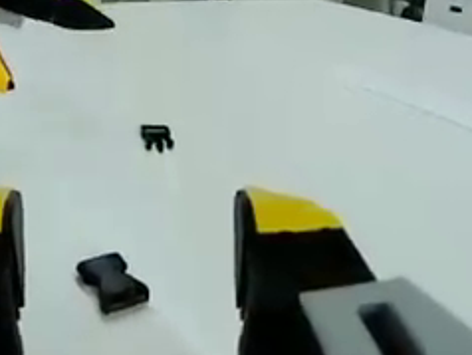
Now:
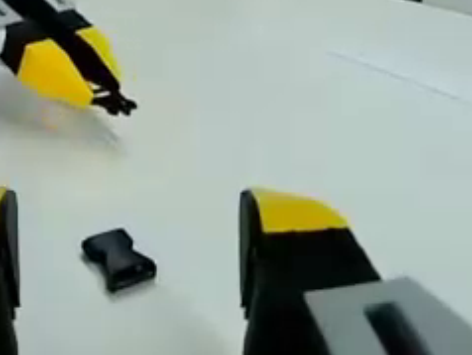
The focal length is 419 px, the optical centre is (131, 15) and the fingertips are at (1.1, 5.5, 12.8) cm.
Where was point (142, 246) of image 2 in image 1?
[134, 271]
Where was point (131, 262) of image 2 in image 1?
[125, 286]
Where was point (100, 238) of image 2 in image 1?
[94, 262]
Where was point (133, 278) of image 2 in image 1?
[127, 301]
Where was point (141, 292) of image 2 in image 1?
[135, 315]
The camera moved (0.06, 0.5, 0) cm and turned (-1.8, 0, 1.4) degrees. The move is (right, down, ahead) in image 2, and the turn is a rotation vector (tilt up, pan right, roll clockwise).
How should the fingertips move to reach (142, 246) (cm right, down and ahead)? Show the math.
Match in image 1: (134, 271)
Lens distortion: too large to triangulate
Estimated depth ≈ 17.1 cm
Right of the camera ≈ 0.5 cm
Down from the camera ≈ 10.6 cm
Offset = (right, down, depth) − fingertips = (0.5, 10.6, 17.1) − (1.1, 5.5, 12.8) = (-0.6, 5.1, 4.3) cm
Between the fingers? no
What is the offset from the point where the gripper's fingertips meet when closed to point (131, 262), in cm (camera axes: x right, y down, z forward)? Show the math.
Match in image 1: (125, 286)
Lens distortion: too large to triangulate
Estimated depth ≈ 14.6 cm
Right of the camera ≈ 0.0 cm
Down from the camera ≈ 9.9 cm
Offset = (right, down, depth) − fingertips = (0.0, 9.9, 14.6) − (1.1, 5.5, 12.8) = (-1.1, 4.4, 1.8) cm
Between the fingers? no
